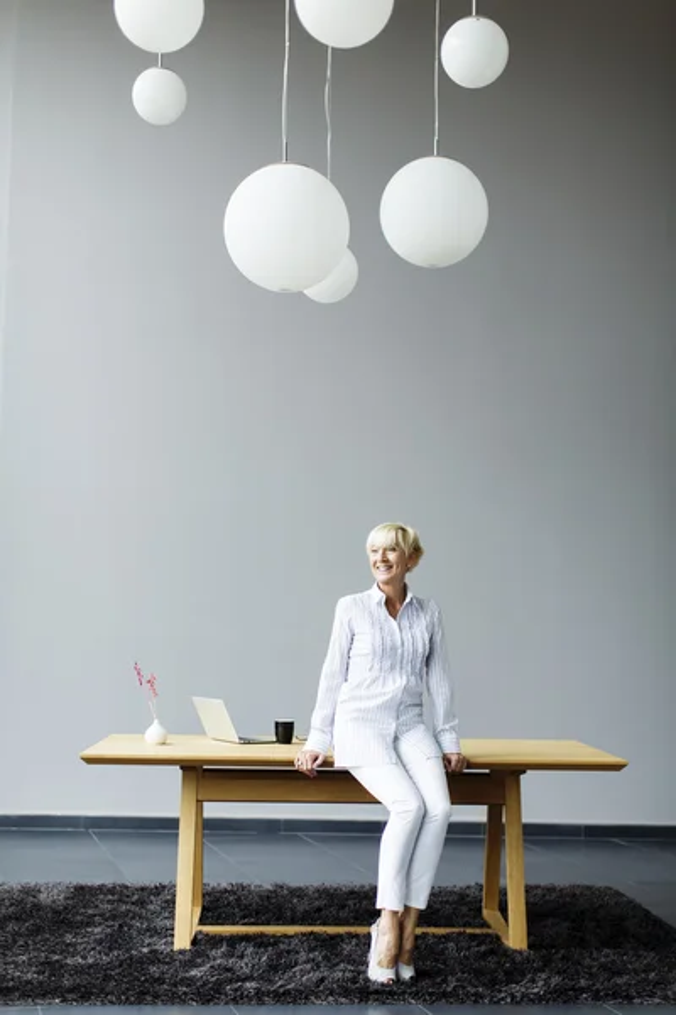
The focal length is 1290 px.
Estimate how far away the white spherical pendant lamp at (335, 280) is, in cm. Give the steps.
Endpoints: (310, 299), (354, 255)
Real size ~ 20.8 cm
Size in the image = sqrt((354 - 310)**2 + (299 - 255)**2) = 62 px
Depth = focal length * real size / size in the image = 1290 * 20.8 / 62 = 432.8 cm
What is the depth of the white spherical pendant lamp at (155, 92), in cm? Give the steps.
Endpoints: (159, 66), (159, 126)
Real size ~ 19.6 cm
Size in the image = 126 - 66 = 60 px
Depth = focal length * real size / size in the image = 1290 * 19.6 / 60 = 421.4 cm
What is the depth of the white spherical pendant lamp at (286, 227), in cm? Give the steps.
Endpoints: (285, 163), (285, 292)
Real size ~ 27.6 cm
Size in the image = 292 - 163 = 129 px
Depth = focal length * real size / size in the image = 1290 * 27.6 / 129 = 276.0 cm
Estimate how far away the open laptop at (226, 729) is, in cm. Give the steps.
Endpoints: (194, 696), (261, 744)
Real size ~ 28.0 cm
Size in the image = sqrt((261 - 194)**2 + (744 - 696)**2) = 82 px
Depth = focal length * real size / size in the image = 1290 * 28.0 / 82 = 440.5 cm
